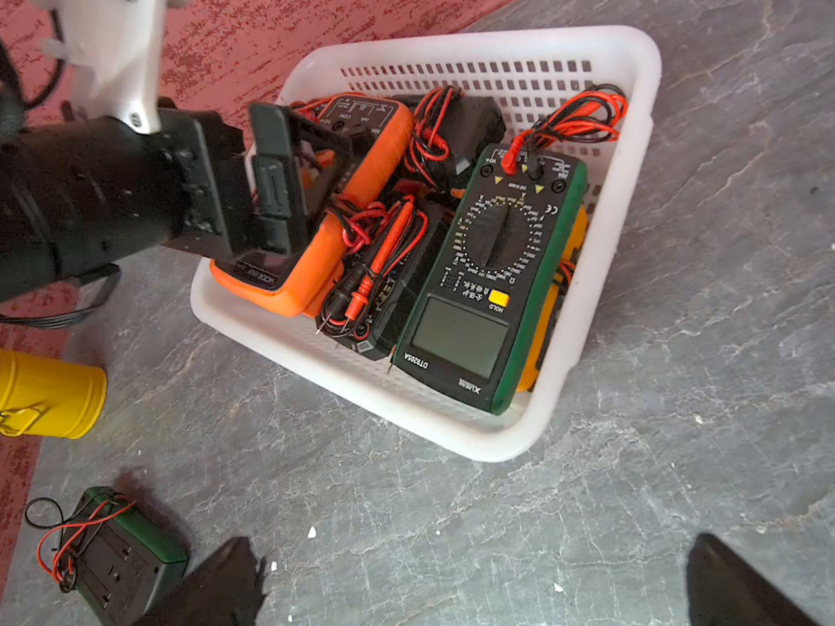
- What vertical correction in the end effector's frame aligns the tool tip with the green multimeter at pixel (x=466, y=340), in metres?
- Down 0.058 metres
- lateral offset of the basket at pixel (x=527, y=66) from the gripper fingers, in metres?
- Right 0.043 metres
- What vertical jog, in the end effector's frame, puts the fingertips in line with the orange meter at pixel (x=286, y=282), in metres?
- Down 0.020 metres
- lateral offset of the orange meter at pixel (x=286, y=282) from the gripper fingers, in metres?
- Left 0.114 metres
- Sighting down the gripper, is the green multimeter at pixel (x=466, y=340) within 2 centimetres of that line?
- No
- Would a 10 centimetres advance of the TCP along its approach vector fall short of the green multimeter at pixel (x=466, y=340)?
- Yes
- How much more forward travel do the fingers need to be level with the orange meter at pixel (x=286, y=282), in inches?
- Roughly 7.6 inches
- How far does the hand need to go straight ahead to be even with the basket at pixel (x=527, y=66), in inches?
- Roughly 12.0 inches
